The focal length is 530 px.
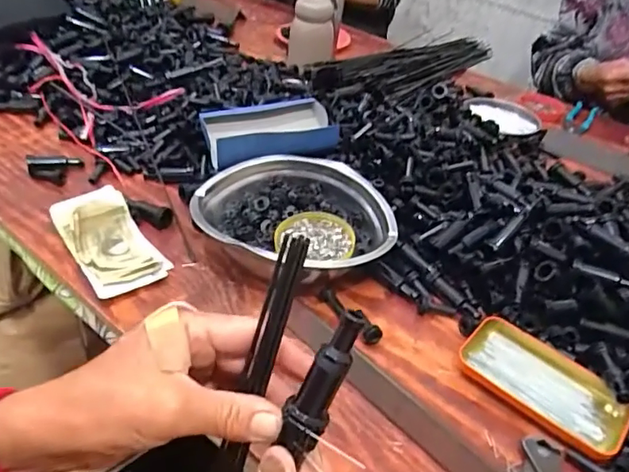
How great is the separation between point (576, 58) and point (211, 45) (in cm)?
85.1

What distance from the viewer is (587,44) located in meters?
1.28

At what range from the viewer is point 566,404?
477mm

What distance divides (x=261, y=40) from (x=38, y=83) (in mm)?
554

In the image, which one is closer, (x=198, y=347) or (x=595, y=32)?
(x=198, y=347)

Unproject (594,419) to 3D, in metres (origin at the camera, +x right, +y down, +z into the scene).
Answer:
(0.248, 0.163, 0.465)

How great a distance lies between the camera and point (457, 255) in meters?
0.57

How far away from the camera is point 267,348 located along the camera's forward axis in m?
0.29

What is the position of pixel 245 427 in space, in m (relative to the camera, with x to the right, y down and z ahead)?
(-0.035, 0.098, 0.271)

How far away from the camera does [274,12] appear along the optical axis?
55.65 inches

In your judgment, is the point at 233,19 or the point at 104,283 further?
the point at 233,19

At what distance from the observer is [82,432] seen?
249 millimetres

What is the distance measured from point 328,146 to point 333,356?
0.46 metres

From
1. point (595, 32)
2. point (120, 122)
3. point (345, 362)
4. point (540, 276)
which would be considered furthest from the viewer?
point (595, 32)

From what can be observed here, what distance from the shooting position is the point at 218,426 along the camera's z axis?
265mm

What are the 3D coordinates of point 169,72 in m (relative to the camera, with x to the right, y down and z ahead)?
(-0.232, -0.261, 0.840)

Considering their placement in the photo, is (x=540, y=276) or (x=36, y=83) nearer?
(x=540, y=276)

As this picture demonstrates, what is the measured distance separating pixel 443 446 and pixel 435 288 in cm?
17.7

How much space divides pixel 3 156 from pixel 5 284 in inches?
11.58

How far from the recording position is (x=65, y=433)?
0.824 ft

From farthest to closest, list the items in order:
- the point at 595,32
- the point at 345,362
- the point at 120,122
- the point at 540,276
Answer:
the point at 595,32 > the point at 120,122 > the point at 540,276 > the point at 345,362

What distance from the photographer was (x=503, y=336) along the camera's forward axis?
1.709 ft

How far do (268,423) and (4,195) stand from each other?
1.749ft
